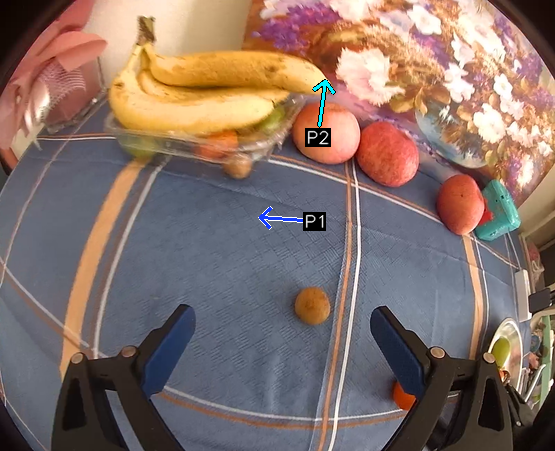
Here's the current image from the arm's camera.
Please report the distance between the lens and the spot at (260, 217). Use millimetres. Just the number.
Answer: 174
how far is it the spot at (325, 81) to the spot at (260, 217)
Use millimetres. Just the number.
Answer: 132
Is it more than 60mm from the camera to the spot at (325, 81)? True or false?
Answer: True.
